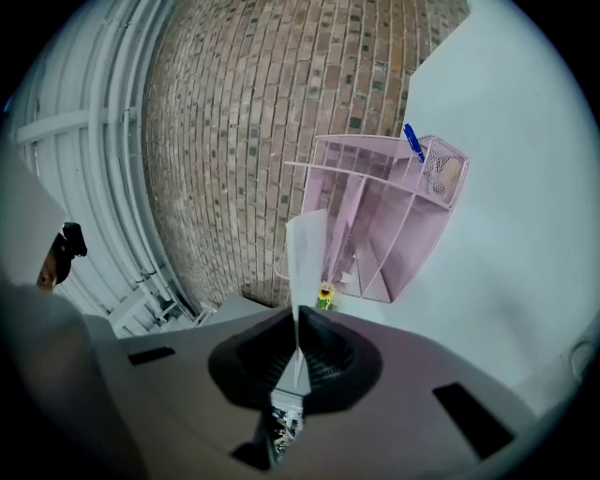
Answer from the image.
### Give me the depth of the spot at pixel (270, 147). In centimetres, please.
53.1cm from the camera.

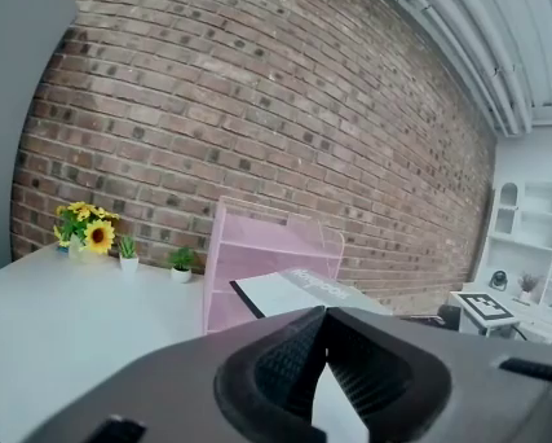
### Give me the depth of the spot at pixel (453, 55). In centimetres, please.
81.8cm from the camera.

